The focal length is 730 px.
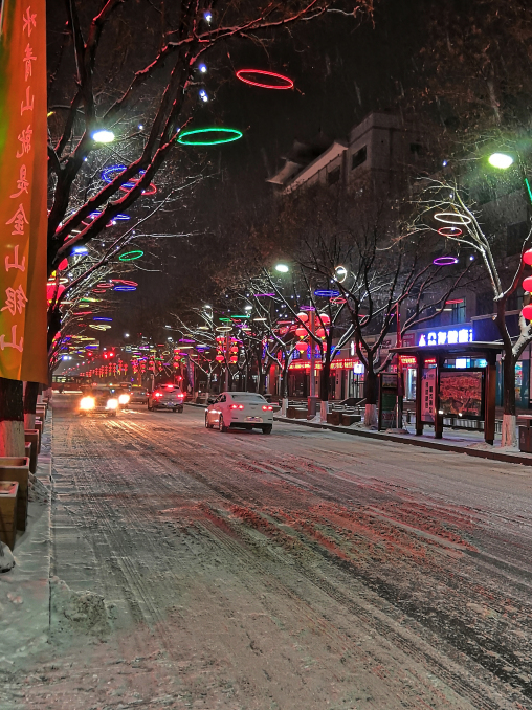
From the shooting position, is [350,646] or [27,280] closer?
[350,646]

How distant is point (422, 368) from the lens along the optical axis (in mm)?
28447

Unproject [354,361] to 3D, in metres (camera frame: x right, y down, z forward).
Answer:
(7.36, 0.55, 60.08)

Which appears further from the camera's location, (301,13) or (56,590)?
(301,13)

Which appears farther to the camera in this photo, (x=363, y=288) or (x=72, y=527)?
(x=363, y=288)

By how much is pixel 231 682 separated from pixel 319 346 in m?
33.8

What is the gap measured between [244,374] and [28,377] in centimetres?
6158

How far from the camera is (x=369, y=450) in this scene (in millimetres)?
22235

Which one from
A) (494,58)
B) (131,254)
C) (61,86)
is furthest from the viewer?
(131,254)

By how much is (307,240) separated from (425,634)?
3284cm

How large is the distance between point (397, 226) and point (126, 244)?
52.0 feet

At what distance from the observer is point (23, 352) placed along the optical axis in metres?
6.51

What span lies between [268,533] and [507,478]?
28.2ft

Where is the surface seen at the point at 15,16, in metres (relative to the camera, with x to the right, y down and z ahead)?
(-2.56, -3.46, 7.45)

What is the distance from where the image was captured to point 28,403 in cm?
1751

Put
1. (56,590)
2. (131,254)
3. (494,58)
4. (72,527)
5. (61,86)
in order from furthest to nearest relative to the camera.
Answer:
1. (131,254)
2. (494,58)
3. (61,86)
4. (72,527)
5. (56,590)

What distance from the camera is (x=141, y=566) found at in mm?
7314

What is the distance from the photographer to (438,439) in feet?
87.7

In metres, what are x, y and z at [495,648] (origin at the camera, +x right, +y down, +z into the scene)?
(1.58, 2.02, 5.00)

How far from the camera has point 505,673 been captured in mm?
4556

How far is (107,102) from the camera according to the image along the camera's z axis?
16.1 meters

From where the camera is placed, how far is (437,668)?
4629 mm

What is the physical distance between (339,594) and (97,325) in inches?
2010
